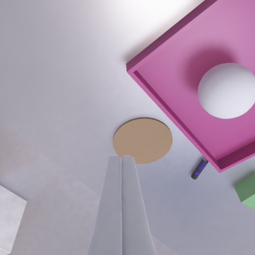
hey which is further back, the ball near 228,90 or the battery near 200,168 battery
The battery near 200,168 and the coaster near 142,139: distance (meters)? Number only. 0.115
Work out how far the tray near 208,47 is from the camera's viewpoint. I need it in meters. Number only. 0.318
